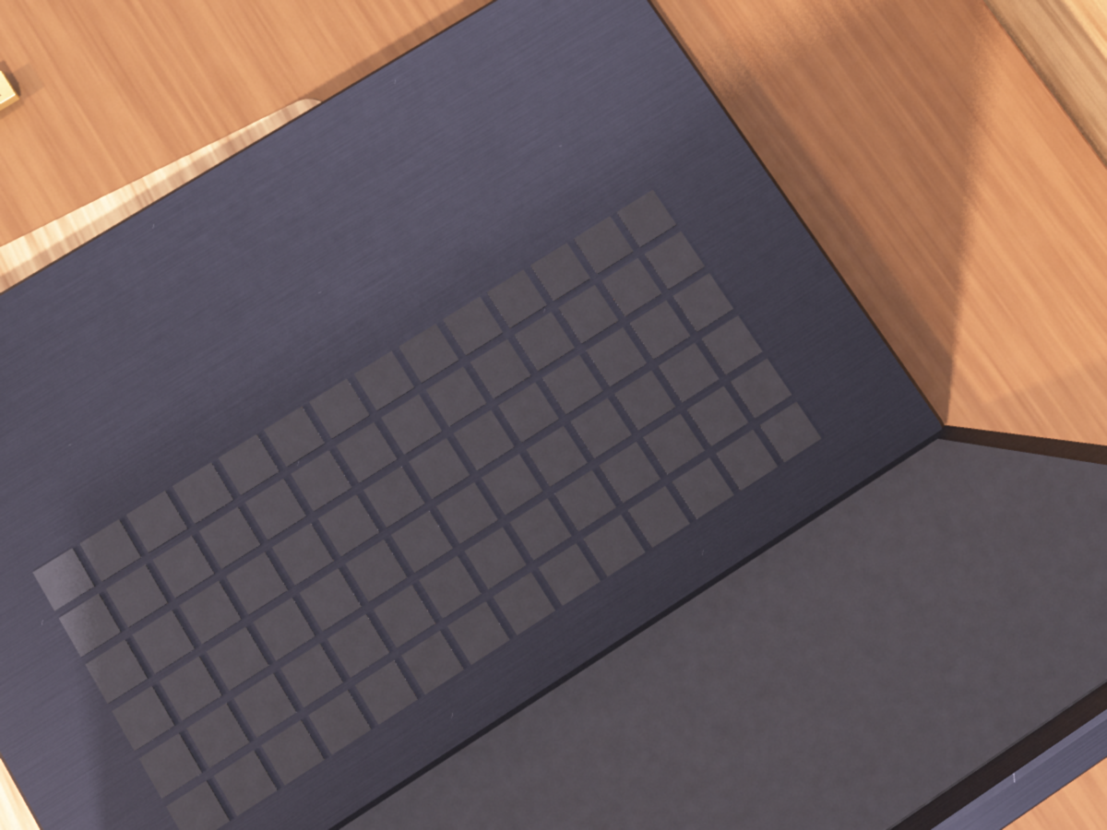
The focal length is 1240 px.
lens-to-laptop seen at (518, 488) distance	44cm
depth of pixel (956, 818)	23cm
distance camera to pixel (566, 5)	47cm
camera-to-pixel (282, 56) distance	48cm
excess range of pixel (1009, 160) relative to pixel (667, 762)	16cm
